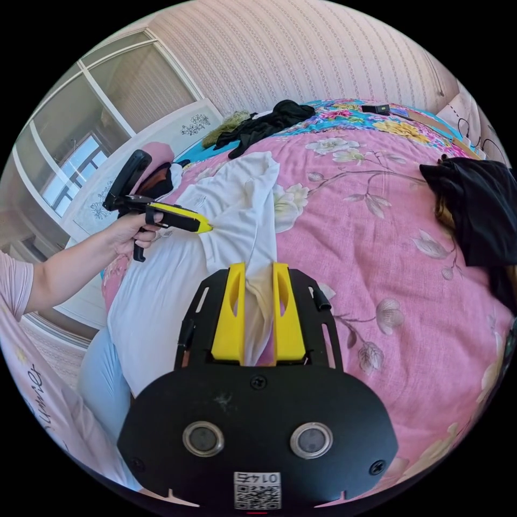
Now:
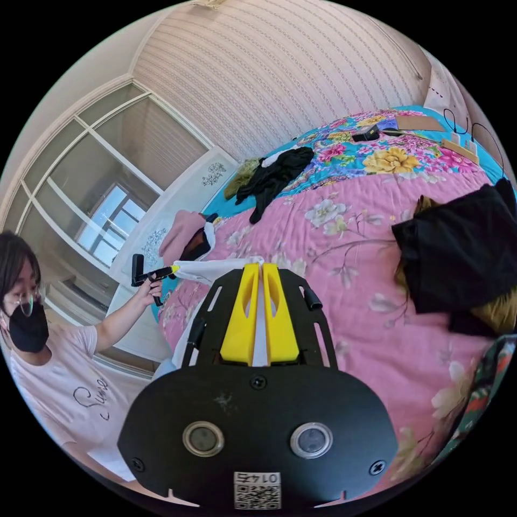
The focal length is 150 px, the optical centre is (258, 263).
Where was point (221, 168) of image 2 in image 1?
[205, 120]
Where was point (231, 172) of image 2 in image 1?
[215, 126]
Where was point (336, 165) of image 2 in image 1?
[342, 121]
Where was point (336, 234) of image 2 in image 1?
[352, 161]
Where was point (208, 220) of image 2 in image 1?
[178, 163]
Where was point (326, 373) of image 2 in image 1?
on the gripper
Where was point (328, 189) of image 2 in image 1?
[333, 133]
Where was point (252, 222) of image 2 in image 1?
[231, 157]
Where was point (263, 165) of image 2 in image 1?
[254, 117]
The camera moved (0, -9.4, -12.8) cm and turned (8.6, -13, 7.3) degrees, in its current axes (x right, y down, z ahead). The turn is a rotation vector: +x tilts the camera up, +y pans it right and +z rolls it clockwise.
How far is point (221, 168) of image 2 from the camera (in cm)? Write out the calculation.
Match in image 1: (205, 120)
Lens distortion: too large to triangulate
Depth ≈ 136.9 cm
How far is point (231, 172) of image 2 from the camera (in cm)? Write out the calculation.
Match in image 1: (215, 126)
Lens distortion: too large to triangulate
Depth ≈ 143.7 cm
